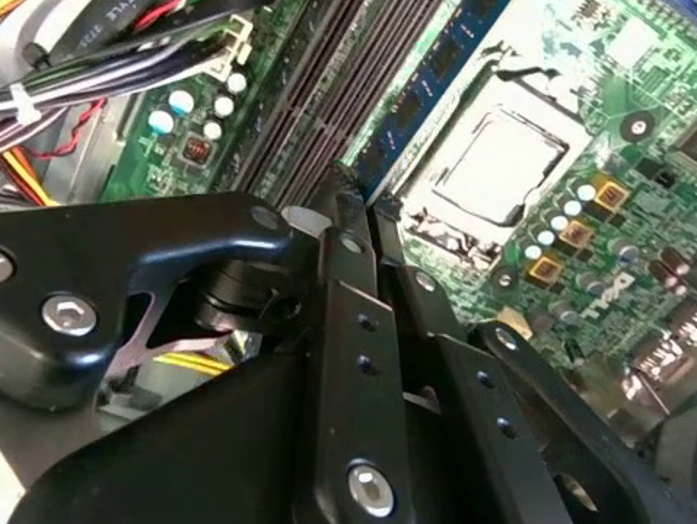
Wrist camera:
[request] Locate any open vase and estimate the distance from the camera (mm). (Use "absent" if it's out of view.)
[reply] absent
[request] Which one is closer to the lens, point column 436, row 402 or point column 403, row 264, in this image?
[reply] Point column 436, row 402.
[request] Give a pixel on a socket, and its distance along the optical axis in mm. (Use "absent" if it's out of view.)
[reply] column 500, row 167, 207 millimetres
[request] Between point column 416, row 435 and point column 395, row 505, which is at greater depth?
[reply] Point column 416, row 435.
